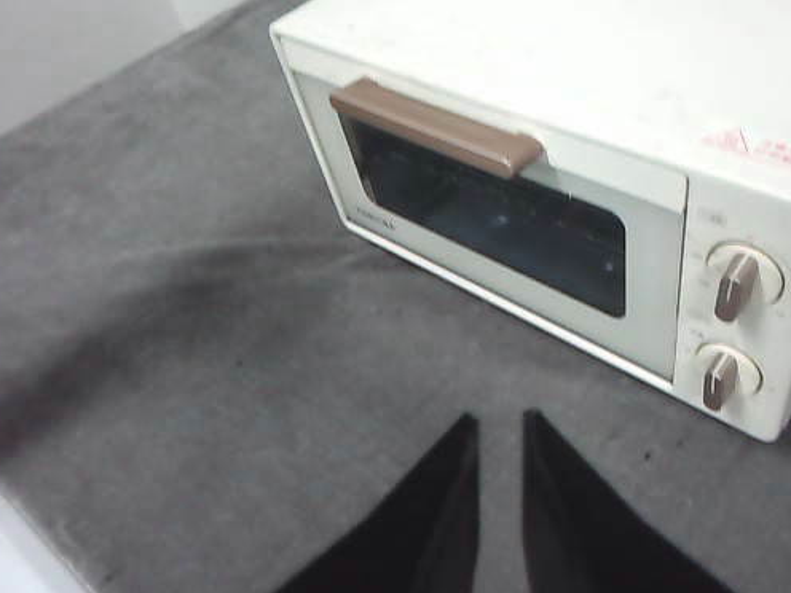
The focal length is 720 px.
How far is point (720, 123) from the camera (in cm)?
33.6
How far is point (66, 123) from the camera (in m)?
0.804
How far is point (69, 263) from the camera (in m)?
0.638
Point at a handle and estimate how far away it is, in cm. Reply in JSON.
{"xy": [501, 153], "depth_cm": 36.3}
